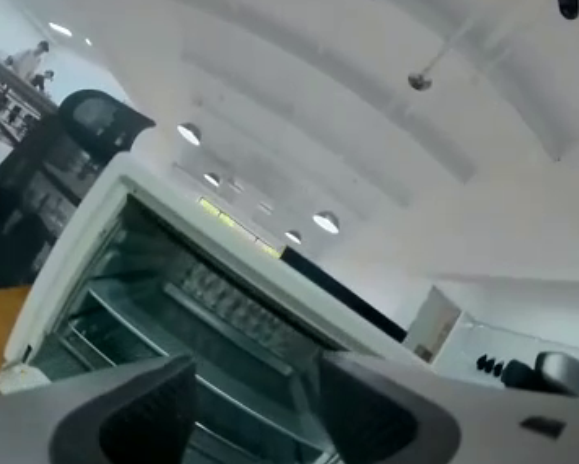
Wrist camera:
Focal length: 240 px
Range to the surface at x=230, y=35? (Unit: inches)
119.1 inches
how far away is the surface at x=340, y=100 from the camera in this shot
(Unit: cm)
326.3 centimeters
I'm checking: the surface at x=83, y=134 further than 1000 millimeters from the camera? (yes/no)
no
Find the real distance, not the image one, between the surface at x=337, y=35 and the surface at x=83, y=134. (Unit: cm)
298.5 centimeters
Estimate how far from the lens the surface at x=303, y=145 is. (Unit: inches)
175.2 inches
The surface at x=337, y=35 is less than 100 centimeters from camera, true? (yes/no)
no
